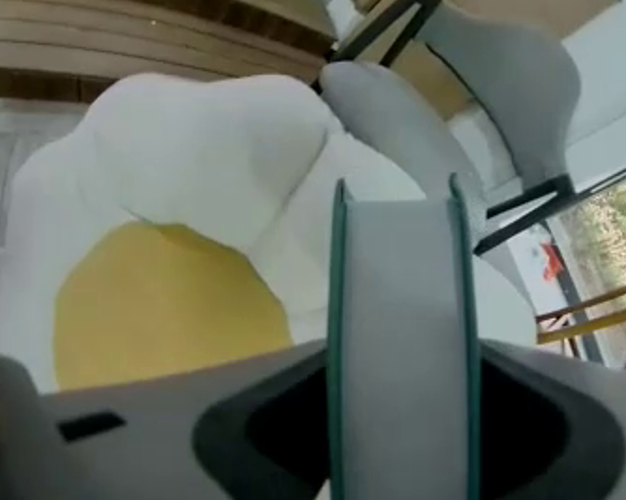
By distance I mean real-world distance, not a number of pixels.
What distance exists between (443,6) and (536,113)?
0.35m

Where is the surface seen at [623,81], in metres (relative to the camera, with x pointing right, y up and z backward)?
(0.692, 0.381, -0.321)

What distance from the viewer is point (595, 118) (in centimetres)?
40.2

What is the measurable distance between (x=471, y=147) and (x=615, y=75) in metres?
0.45

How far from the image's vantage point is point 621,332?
571mm

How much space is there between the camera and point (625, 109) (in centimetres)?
33.6

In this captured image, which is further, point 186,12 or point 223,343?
point 186,12

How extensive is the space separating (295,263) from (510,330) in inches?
13.69

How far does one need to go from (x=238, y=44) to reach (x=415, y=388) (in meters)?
1.04

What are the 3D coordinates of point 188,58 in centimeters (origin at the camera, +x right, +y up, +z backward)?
(-37.5, 49.9, -69.2)

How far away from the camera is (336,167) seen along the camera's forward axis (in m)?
0.41

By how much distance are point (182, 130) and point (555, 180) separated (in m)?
0.67

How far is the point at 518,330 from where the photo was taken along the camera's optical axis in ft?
1.12

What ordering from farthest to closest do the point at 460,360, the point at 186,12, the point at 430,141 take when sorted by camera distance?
the point at 186,12, the point at 430,141, the point at 460,360

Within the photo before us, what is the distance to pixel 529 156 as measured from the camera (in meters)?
0.51

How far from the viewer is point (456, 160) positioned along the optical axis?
548 mm

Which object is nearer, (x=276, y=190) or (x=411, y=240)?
(x=411, y=240)

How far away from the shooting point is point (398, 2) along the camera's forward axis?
1.240 feet

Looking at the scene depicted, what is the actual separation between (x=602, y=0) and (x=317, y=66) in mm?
969

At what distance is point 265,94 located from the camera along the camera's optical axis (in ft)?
1.31

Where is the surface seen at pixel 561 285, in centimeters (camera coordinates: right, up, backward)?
(81.7, -15.6, -72.5)

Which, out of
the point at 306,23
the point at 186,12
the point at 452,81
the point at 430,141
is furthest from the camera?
the point at 306,23
